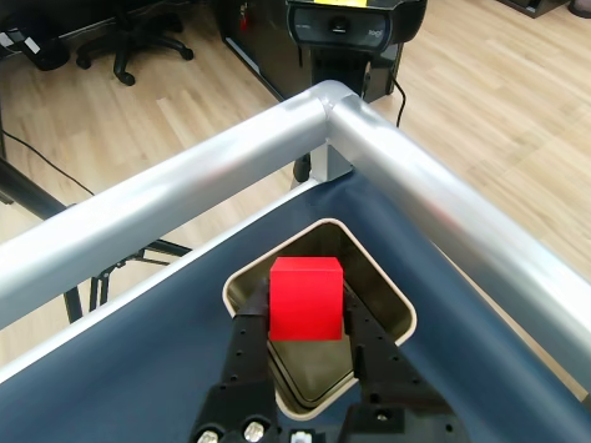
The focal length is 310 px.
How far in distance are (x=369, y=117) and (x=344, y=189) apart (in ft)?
0.340

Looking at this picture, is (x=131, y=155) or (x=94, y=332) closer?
(x=94, y=332)

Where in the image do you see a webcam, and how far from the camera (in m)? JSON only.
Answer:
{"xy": [344, 1], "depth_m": 0.161}

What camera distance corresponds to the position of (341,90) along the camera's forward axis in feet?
0.650

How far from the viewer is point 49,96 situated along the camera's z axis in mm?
1568

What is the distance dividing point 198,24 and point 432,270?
2.053 meters

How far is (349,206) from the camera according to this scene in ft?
0.909

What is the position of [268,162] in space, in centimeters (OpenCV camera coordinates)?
(-1.7, -3.8, 20.1)

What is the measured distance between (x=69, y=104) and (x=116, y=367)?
1.724m

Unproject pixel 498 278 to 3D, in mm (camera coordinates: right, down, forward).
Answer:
(104, 30, 150)

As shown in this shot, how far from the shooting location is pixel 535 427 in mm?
199

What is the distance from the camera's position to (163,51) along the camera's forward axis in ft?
5.507

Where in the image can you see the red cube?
(304, 297)

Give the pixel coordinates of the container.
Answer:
(388,295)

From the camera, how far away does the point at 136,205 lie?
17.9 cm

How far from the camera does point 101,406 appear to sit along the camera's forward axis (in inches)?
8.92

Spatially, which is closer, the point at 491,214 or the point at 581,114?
the point at 491,214

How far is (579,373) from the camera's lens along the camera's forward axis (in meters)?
0.140

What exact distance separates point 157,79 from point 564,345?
1.803 meters
